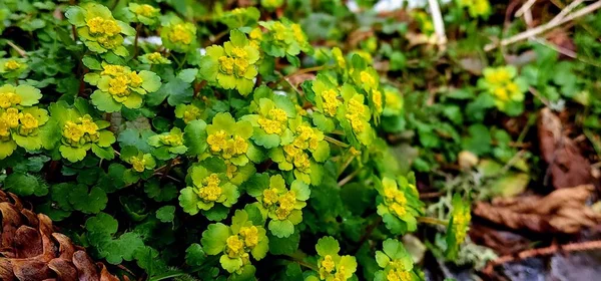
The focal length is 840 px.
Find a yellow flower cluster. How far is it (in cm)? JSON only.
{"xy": [226, 145], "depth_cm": 32.8}
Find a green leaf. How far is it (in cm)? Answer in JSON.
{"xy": [88, 199], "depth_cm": 33.4}
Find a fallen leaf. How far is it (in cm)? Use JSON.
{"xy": [543, 211], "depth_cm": 45.6}
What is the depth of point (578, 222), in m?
0.447
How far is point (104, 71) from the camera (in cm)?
33.0
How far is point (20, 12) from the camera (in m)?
0.395
